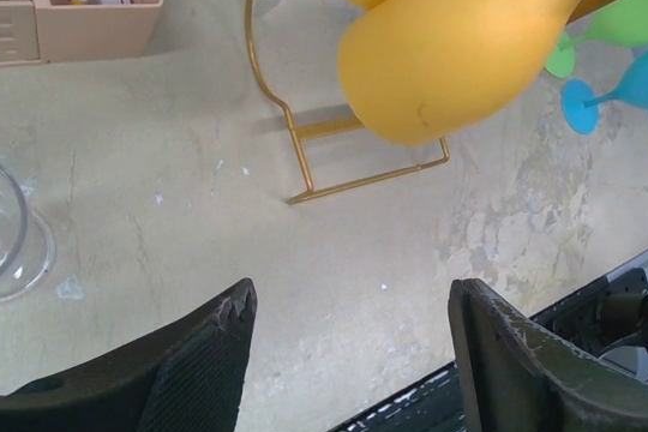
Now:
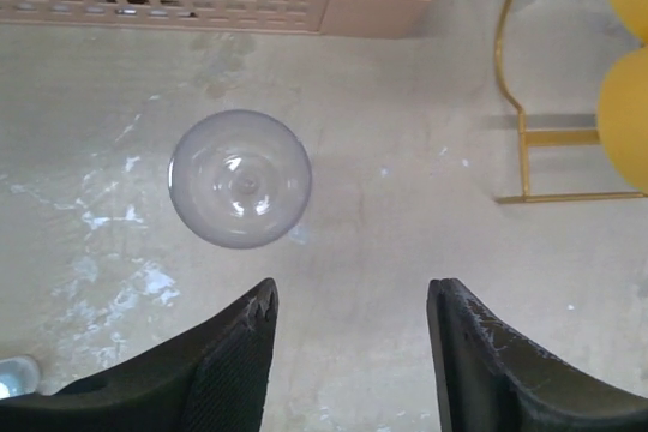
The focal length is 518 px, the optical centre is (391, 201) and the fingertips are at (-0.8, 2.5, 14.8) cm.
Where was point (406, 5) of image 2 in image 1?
[133, 15]
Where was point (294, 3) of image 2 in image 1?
out of view
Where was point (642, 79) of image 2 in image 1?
[368, 42]
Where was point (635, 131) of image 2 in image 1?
[375, 90]
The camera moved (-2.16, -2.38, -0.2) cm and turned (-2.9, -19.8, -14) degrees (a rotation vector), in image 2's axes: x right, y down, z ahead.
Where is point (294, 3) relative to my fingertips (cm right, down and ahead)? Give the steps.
In image 1: out of view, so can't triangulate
Depth by eye ≈ 34.4 cm
Right of the camera ≈ -6.5 cm
Down from the camera ≈ -13.3 cm
From the fingertips = (right, down, depth) - fingertips = (-6.5, -13.3, 34.4) - (-0.8, 2.5, 14.8) = (-5.7, -15.8, 19.6) cm
Would the fingertips close on that exact spot? no
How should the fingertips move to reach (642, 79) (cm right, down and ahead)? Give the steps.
In image 1: (368, 42)
Lens distortion: small
With the camera's turn undone = (368, 42) rotated by (2.9, 19.8, 14) degrees = (598, 24)
Parallax in y = 24 - 79 = -55 px
Pixels from centre = 24 - 201 = -177 px
Depth = (focal length · move down - pixels from centre · move ahead) / parallax = (518 · (-2.38) - (-177) · (-0.2)) / (-55) = (-1232.84 - 35.4) / (-55) = -1268.24 / (-55) = 23.1 cm
Right of the camera = (x - centre x) · depth / focal length = (642 - 391) · 23.1 / 518 = 11.2 cm
Down from the camera = (y - centre y) · depth / focal length = (79 - 201) · 23.1 / 518 = -5.4 cm
From the fingertips = (right, down, depth) - fingertips = (11.2, -5.4, 23.1) - (-0.8, 2.5, 14.8) = (12.0, -7.9, 8.3) cm
Would the fingertips close on that exact spot? no
